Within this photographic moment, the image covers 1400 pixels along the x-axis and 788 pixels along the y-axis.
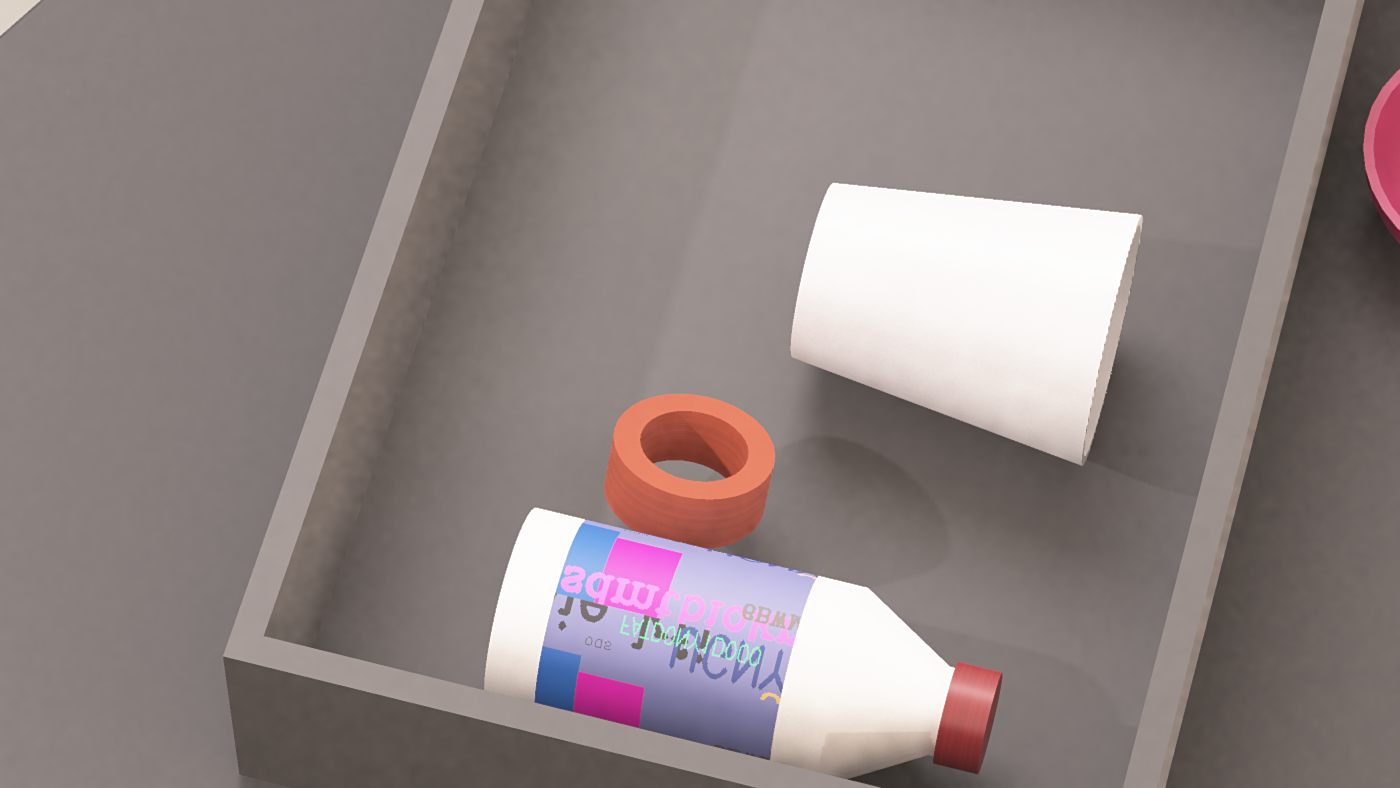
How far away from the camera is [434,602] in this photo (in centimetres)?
166.5

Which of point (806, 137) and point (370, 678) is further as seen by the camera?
point (806, 137)

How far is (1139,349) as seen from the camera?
1.710 meters

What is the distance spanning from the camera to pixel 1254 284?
5.374ft

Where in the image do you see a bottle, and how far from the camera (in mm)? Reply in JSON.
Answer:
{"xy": [727, 653], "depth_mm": 1594}

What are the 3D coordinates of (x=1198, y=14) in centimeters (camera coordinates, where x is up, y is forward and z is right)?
(11.9, 177.1, 15.6)

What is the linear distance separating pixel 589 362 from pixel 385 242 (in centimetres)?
9.3

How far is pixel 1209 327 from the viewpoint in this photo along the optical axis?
1714 mm

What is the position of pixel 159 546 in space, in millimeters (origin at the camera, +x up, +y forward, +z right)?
(-45, 1677, -160)

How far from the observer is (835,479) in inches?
66.41

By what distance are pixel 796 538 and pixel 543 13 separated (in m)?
0.202

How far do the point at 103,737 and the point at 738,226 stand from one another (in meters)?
0.254

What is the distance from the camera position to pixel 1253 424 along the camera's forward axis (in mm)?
1661

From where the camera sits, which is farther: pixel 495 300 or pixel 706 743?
pixel 495 300

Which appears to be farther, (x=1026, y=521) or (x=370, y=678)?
(x=1026, y=521)

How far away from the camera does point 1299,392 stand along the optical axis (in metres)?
1.707

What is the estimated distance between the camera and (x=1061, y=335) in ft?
5.358

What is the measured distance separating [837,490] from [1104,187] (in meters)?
0.136
